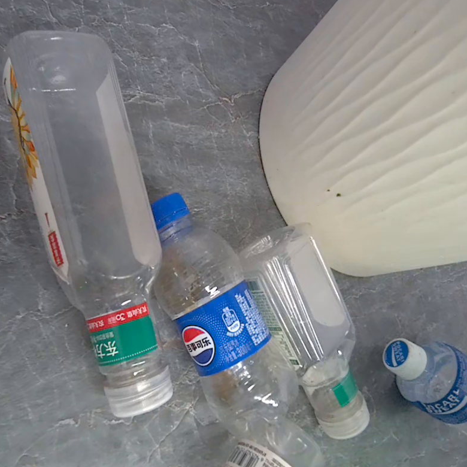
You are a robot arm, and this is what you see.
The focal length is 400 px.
If the tall bottle at (64, 96) and the blue-labelled bottle at (447, 385) exchange spots in this image, where does the tall bottle at (64, 96) sit relative to the blue-labelled bottle at (447, 385), right or left?
right
Sweeping the blue-labelled bottle at (447, 385) farther from the tall bottle at (64, 96): fingers go on which side of the blue-labelled bottle at (447, 385), right or left, in the camera view?
left
If a waterline drawn on the image rose steadily from its bottom edge, which of the tall bottle at (64, 96) or the blue-labelled bottle at (447, 385) would it reach first?
the blue-labelled bottle
Moving at the same steady speed straight from the camera, which could the gripper reach first, the blue-labelled bottle at (447, 385) or the tall bottle at (64, 96)?
the tall bottle
